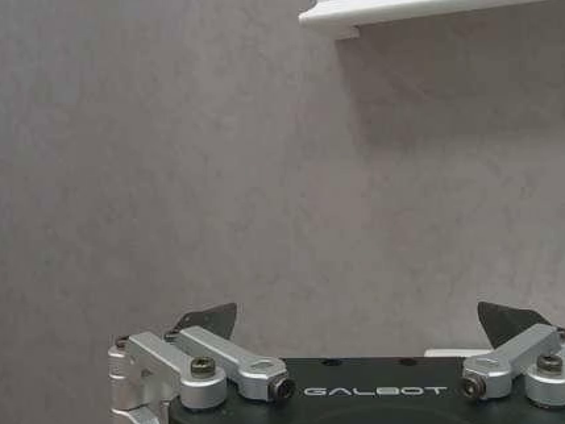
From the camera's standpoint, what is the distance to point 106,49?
669mm

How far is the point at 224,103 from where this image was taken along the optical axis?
0.633m

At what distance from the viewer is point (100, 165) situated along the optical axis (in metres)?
0.709

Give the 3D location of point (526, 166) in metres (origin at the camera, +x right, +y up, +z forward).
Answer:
(0.262, 0.049, 0.534)

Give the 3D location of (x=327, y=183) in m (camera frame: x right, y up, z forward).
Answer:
(0.054, 0.034, 0.612)

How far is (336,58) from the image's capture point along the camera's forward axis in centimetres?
57.6

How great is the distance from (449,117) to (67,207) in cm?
52.3

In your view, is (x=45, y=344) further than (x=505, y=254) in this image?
Yes

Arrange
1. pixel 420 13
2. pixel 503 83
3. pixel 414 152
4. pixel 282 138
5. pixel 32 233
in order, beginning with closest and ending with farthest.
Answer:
pixel 420 13 → pixel 503 83 → pixel 414 152 → pixel 282 138 → pixel 32 233

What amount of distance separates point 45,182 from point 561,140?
0.661m

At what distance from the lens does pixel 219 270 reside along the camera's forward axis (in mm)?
686

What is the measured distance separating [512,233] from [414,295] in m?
0.135

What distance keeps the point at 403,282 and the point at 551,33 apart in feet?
1.037

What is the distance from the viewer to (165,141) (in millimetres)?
670

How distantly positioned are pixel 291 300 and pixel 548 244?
31.3 centimetres

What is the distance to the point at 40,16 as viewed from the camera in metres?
0.690

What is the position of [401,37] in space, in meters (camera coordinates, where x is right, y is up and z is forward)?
(0.129, 0.190, 0.547)

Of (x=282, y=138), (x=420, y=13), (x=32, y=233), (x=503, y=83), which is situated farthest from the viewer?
(x=32, y=233)

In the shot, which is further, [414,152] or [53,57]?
[53,57]

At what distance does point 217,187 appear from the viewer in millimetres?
660

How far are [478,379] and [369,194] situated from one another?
1.591ft

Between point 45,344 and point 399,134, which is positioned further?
point 45,344

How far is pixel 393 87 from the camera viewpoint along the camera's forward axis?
0.562m
